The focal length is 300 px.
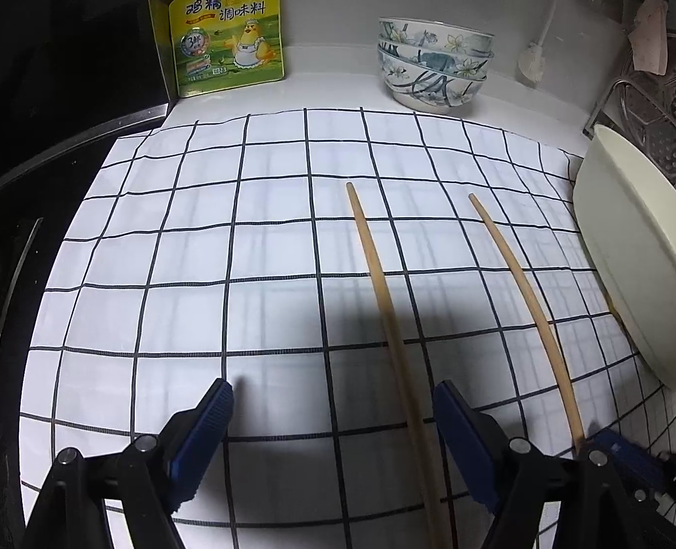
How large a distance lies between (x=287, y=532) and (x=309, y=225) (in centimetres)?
15.8

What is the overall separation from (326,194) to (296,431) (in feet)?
0.457

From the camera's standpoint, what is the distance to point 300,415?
11.7cm

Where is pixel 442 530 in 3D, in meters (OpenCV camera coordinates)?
(0.047, 0.110, 0.090)

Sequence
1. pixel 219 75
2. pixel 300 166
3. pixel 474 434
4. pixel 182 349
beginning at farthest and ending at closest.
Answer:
pixel 219 75 → pixel 300 166 → pixel 182 349 → pixel 474 434

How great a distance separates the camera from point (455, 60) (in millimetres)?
206

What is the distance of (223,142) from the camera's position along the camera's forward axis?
20.7 centimetres

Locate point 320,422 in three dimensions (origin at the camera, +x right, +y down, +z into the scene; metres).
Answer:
(-0.007, 0.062, 0.116)

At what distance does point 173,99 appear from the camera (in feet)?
0.868

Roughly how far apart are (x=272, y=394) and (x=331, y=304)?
5.2cm

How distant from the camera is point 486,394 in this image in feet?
0.418

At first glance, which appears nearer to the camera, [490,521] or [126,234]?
[490,521]

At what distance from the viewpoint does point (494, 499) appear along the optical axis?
52 mm

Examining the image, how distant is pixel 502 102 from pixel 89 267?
52.2 centimetres

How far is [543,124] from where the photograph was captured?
1.135 feet

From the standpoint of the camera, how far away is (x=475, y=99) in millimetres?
337

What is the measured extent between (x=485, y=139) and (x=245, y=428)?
29.3cm

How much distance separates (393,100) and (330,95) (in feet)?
0.225

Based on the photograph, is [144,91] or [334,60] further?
[334,60]

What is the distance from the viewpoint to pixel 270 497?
9.6 cm

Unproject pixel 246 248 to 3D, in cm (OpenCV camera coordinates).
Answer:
(-5.0, -1.5, 16.2)

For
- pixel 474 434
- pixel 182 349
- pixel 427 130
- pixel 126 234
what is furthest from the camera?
pixel 427 130
